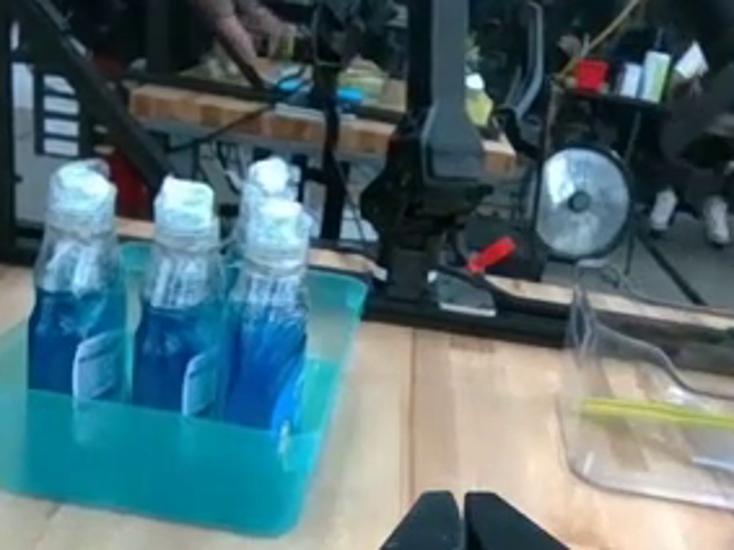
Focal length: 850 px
In the real world, how wide is the bottle @ <180, 338>? Use a full sentence.
Answer:
The bottle @ <180, 338> is approximately 4 centimeters in width.
Let me know the length of the bottle @ <180, 338>. Use a full sentence.
Answer:
The length of the bottle @ <180, 338> is about 11 centimeters.
Along the viewing direction, how far away is the bottle @ <180, 338>? Use a full sentence.
Answer:
From the look of it, the bottle @ <180, 338> is 41 centimeters from the camera.
